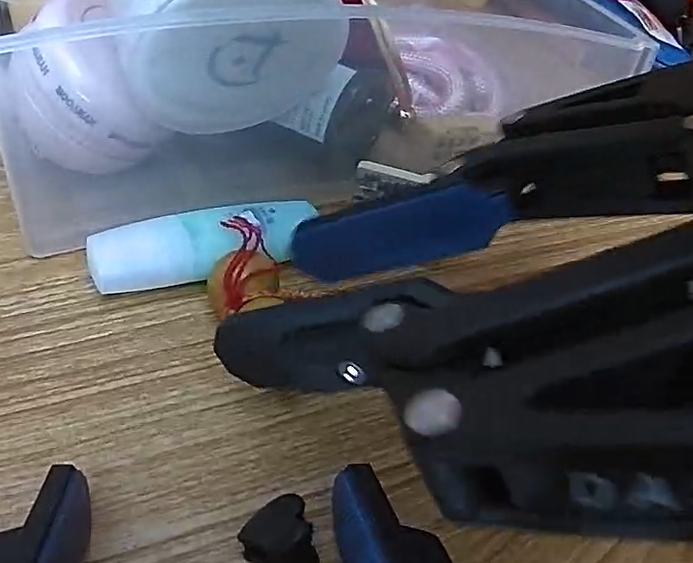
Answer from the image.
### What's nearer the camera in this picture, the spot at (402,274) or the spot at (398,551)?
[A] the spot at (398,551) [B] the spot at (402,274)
A

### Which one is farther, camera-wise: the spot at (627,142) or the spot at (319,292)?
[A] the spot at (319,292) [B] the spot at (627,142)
A

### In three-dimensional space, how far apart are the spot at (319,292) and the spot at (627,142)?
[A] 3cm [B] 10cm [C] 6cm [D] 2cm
B

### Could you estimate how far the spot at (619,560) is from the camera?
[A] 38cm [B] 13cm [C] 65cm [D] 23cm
B

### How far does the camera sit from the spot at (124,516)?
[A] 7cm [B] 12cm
B

